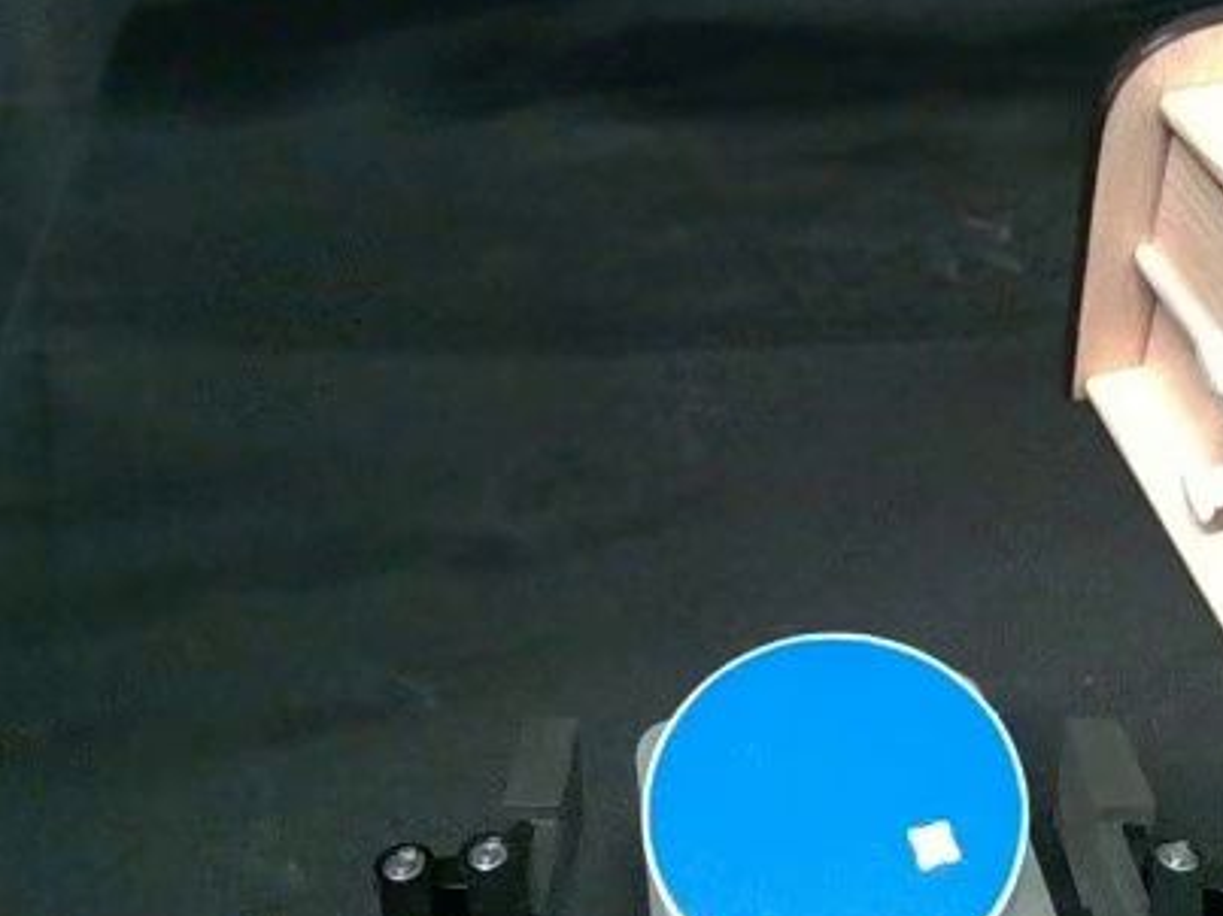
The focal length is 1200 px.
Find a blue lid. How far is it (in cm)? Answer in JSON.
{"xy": [839, 805], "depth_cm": 16.5}
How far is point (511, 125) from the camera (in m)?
0.405
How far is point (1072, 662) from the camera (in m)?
0.241
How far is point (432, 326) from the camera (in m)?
0.332
